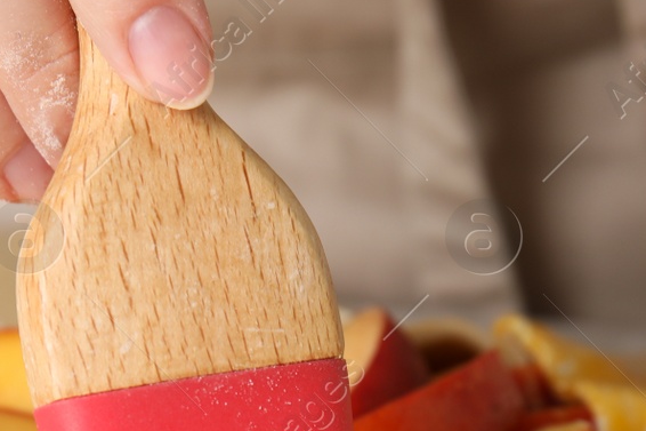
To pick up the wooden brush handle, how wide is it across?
Roughly 5 cm.
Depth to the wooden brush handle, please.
34 cm.
